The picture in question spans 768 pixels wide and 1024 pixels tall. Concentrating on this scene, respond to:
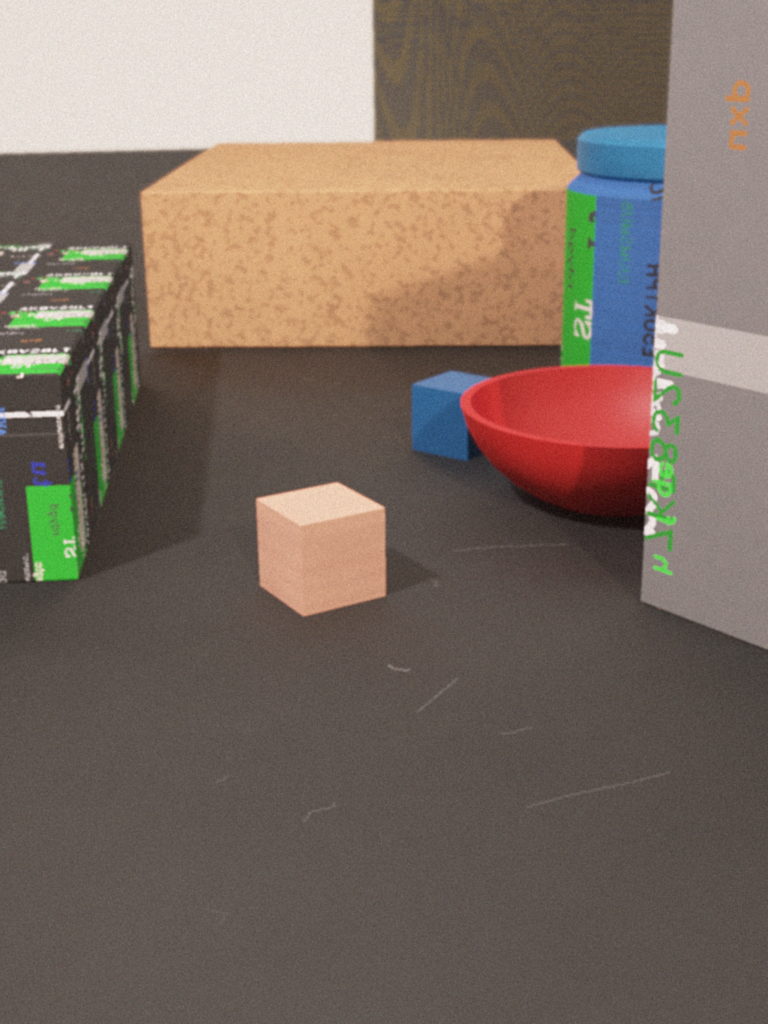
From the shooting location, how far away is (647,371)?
1.590ft

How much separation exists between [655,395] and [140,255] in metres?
0.622

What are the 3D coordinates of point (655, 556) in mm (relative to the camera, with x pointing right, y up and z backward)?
(70, -12, -364)

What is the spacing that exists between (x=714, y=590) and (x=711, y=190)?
0.320 ft

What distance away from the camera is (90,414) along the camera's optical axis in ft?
1.414

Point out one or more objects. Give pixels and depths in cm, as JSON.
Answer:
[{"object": "block", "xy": [321, 548], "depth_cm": 36.4}]

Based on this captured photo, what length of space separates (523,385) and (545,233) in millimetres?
178

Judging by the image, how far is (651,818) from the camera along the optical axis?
10.78 inches

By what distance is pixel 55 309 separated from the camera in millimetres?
451

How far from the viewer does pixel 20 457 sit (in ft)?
1.241

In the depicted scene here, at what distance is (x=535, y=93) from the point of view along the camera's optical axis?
5093mm

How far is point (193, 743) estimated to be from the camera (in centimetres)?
30.4

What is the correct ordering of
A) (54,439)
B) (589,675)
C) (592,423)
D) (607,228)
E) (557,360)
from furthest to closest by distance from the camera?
1. (557,360)
2. (607,228)
3. (592,423)
4. (54,439)
5. (589,675)

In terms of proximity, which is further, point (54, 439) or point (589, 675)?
point (54, 439)

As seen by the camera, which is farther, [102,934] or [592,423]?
[592,423]

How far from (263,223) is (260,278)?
0.082 ft

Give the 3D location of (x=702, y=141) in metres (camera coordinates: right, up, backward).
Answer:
(0.073, 0.085, -0.325)

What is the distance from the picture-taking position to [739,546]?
34.3 centimetres
